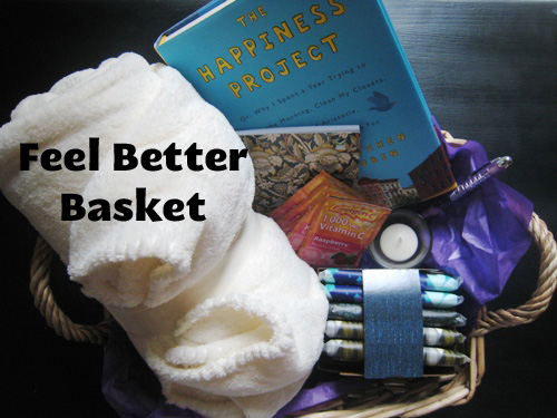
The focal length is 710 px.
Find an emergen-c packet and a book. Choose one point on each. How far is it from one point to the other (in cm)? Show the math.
Emergen-c packet: pixel (311, 200), depth ~ 60.7 cm
Book: pixel (299, 159), depth ~ 59.9 cm
Gap in the image plane ~ 3.5 cm
Depth gap = 60.7 - 59.9 = 0.8 cm
Total distance = sqrt(gap in the image plane**2 + depth gap**2) = sqrt(3.5**2 + 0.8**2) = 3.6 cm
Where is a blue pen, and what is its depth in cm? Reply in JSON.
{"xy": [478, 178], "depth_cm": 57.1}
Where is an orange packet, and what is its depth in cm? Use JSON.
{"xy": [341, 232], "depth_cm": 60.4}
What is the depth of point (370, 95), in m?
0.55
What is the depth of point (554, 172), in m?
0.67
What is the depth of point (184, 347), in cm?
51.3
